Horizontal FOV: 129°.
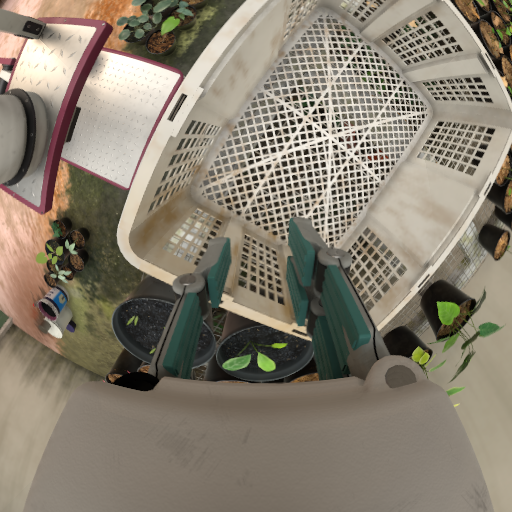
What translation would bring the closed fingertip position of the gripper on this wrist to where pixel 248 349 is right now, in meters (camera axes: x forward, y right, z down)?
(0.303, -0.017, 0.185)

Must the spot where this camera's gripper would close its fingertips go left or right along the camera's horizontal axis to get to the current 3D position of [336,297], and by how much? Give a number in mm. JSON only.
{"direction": "right", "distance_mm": 24}

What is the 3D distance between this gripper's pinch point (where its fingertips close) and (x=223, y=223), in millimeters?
246

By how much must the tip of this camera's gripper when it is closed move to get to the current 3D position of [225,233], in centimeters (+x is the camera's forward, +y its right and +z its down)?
(20.0, -4.7, -3.7)

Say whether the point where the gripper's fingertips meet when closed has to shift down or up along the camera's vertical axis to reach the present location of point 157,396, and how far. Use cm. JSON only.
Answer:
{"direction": "down", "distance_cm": 2.2}

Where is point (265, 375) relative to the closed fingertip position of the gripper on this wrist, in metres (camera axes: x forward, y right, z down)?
(0.327, 0.019, 0.261)

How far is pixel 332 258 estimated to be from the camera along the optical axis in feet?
0.28

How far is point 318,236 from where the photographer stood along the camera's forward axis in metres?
0.11

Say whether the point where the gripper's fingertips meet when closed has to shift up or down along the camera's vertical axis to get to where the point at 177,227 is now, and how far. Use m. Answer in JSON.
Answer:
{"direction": "up", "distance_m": 0.042}

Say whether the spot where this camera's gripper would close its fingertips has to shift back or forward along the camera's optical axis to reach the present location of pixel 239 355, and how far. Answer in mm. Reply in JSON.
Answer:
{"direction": "forward", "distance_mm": 307}

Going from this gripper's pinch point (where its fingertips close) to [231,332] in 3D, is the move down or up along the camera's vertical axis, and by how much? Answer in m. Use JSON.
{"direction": "down", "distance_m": 0.127}

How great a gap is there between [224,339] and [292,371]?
7.32 inches

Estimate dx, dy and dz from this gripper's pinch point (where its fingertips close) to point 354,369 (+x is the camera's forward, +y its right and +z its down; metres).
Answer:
(-0.081, 0.023, 0.025)

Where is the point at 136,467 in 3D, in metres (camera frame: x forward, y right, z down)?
(0.020, -0.018, 0.032)

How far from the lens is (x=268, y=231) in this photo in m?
0.40

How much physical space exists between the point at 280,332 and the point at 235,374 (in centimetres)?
14.0

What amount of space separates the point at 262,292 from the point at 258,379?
198 millimetres

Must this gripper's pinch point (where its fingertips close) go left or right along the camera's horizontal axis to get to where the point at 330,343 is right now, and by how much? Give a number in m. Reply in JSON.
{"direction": "right", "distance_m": 0.027}

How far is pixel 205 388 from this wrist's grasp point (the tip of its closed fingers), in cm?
9.4

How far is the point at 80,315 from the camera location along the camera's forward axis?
4.770ft
